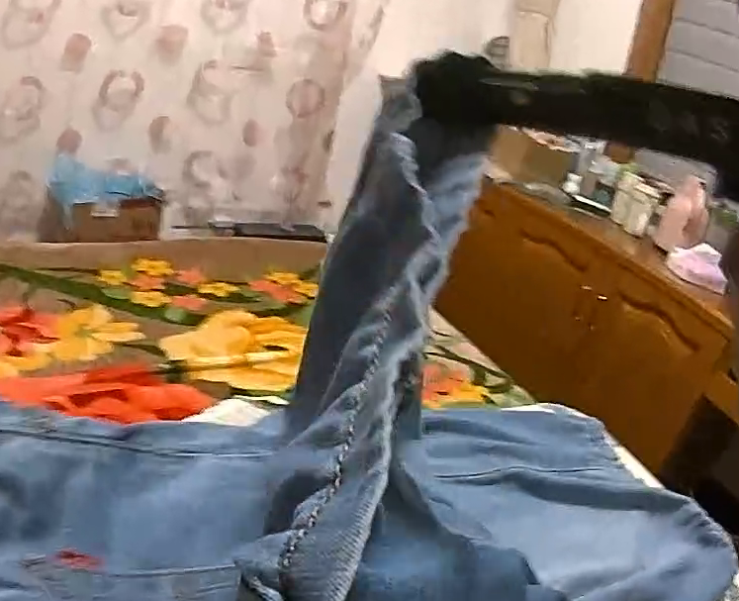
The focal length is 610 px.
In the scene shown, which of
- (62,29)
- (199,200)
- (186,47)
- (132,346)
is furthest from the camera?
(199,200)

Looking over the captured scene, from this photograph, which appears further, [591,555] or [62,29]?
[62,29]

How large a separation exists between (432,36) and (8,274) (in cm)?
175.6

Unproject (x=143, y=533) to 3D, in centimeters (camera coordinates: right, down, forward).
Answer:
(-10.7, 10.9, 26.2)

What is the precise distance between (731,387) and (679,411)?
147 millimetres

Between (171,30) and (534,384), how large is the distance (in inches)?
59.41

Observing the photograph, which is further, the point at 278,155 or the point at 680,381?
the point at 278,155

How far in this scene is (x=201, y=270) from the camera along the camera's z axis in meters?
1.280

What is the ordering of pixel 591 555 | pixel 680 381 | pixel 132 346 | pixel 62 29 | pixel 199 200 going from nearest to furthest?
pixel 591 555
pixel 132 346
pixel 680 381
pixel 62 29
pixel 199 200

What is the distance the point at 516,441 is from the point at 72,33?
1.745 metres

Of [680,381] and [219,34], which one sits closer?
[680,381]

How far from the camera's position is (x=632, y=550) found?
36.7cm

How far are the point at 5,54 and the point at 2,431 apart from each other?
5.707 feet

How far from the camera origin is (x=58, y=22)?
152.6 centimetres

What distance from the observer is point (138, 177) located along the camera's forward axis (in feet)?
5.977

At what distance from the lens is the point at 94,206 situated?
159.3 centimetres

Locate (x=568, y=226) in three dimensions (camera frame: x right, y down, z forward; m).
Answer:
(0.536, -0.216, 1.597)

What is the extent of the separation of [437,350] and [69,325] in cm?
68.8

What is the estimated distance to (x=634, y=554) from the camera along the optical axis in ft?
1.194

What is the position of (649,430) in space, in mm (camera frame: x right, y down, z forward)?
(687, 280, 1357)

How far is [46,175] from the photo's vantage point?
1687mm

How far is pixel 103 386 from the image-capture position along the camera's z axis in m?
0.806

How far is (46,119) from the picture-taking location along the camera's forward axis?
5.328ft
